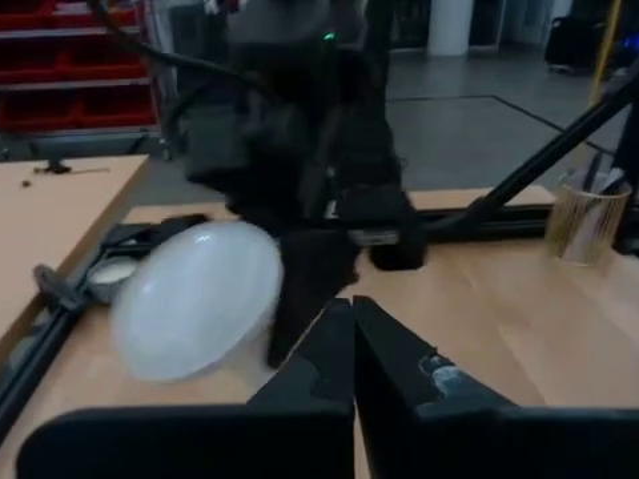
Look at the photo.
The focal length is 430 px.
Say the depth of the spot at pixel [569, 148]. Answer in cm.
56.8
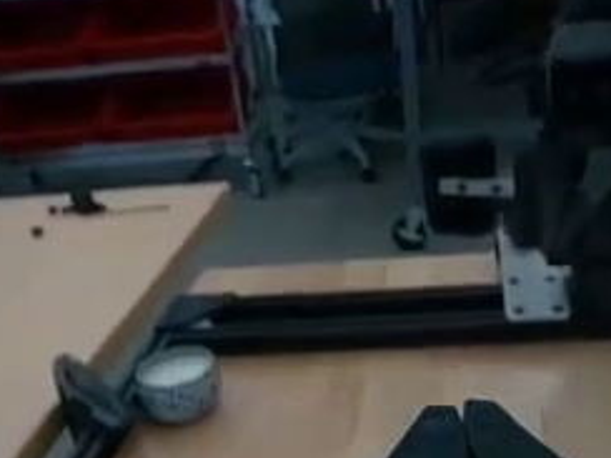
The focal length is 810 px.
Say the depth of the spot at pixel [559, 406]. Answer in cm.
54.0
